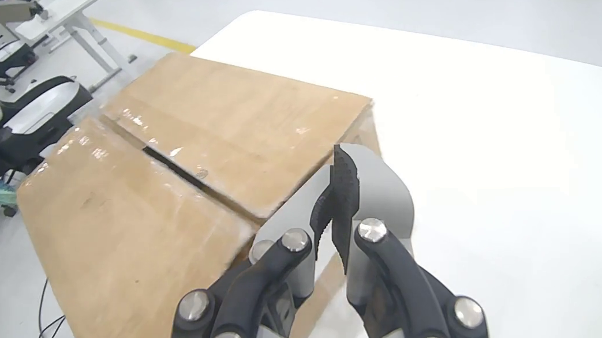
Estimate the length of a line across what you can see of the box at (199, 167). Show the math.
Physical span: about 23.0 cm
Opposite edges: (71, 326), (274, 76)
Span in the image = sqrt((274 - 71)^2 + (326 - 76)^2) = 322 px
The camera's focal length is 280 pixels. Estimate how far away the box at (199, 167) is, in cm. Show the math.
Distance from the camera = focal length * physical span / span in the image = 280 * 23.0 / 322 = 20.0 cm
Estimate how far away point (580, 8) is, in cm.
127.8
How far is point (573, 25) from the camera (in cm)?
122.6
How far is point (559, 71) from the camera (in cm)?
36.9
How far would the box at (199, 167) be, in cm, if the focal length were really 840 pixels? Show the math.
Distance from the camera = focal length * physical span / span in the image = 840 * 23.0 / 322 = 60.0 cm
